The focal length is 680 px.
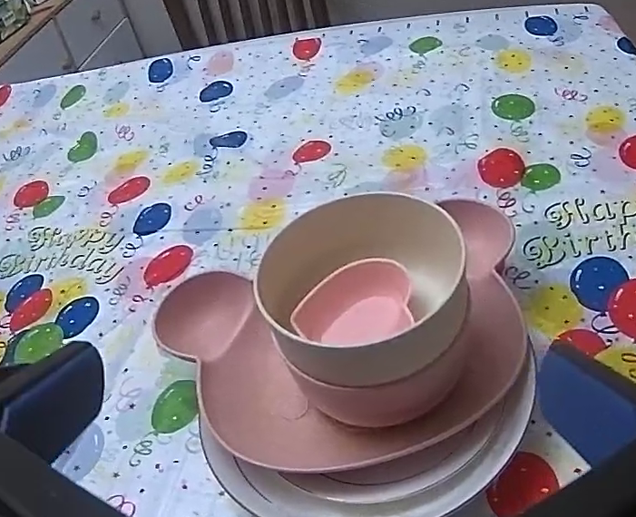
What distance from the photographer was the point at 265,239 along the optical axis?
55.7cm

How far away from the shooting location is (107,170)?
710mm

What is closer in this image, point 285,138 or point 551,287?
point 551,287

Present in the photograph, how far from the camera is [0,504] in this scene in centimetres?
6.4

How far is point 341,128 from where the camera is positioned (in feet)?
2.171

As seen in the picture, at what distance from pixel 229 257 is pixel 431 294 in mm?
238

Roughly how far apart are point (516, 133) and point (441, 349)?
321 mm

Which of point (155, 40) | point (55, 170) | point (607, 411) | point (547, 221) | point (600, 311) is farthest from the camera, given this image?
point (155, 40)

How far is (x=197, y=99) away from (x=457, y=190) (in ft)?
1.274

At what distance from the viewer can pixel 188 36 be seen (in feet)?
5.079

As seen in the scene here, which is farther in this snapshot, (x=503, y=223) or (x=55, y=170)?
(x=55, y=170)

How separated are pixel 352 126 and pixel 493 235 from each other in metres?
0.267

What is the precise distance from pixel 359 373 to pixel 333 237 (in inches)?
3.64

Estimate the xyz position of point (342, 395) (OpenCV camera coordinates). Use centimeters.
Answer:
(1.2, 7.0, 33.7)

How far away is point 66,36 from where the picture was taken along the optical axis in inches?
50.69

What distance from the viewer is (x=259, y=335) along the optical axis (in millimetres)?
426

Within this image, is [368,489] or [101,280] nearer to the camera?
[368,489]

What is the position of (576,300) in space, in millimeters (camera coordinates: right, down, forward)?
(171, 30, 427)

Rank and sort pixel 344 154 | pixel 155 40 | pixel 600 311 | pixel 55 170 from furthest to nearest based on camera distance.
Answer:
pixel 155 40 → pixel 55 170 → pixel 344 154 → pixel 600 311

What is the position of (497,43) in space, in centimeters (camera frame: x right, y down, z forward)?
(20.2, -23.9, 71.3)

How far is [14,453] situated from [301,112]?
657 millimetres

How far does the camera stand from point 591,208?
484 millimetres

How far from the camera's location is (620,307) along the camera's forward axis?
412 mm
